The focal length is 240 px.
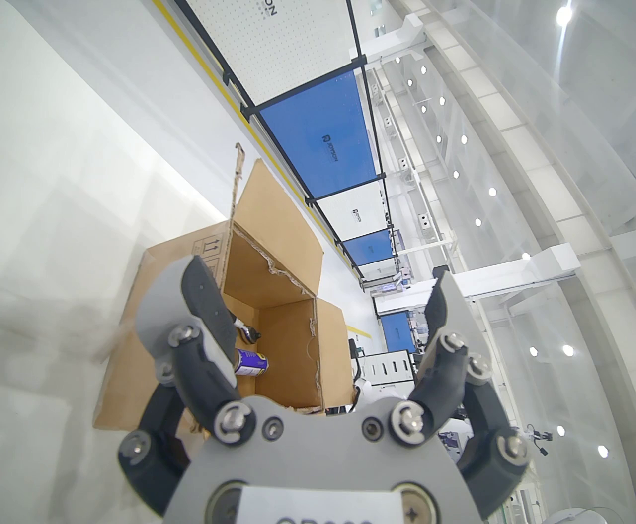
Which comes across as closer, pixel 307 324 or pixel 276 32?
pixel 307 324

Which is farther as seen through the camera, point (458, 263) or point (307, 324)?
point (458, 263)

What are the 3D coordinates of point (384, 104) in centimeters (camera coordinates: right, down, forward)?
(171.6, -451.2, 667.7)

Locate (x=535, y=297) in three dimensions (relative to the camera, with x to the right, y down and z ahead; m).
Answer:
(4.927, 0.836, 5.338)

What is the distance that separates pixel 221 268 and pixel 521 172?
6.404m

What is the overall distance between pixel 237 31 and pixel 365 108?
133.5cm

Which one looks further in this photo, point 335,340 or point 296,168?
point 296,168

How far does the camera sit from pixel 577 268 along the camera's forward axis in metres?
4.310

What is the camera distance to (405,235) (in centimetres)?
673.0

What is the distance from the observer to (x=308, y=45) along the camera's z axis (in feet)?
5.864

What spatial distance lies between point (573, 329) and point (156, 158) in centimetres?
689.2

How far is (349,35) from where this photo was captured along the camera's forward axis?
1.751 m

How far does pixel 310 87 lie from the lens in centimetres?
207.1

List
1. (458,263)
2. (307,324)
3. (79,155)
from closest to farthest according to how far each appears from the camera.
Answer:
1. (79,155)
2. (307,324)
3. (458,263)

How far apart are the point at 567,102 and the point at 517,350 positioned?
5312 millimetres

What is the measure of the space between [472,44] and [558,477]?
397.31 inches

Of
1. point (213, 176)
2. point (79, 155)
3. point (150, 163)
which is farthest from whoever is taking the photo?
point (213, 176)

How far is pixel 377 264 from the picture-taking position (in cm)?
551.7

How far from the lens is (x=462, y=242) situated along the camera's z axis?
252.70 inches

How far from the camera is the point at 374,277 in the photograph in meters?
6.110

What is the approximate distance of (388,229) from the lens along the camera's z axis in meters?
4.295

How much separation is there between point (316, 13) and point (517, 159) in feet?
16.633

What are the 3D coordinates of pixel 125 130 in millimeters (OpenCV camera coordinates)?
(-320, -211, 361)
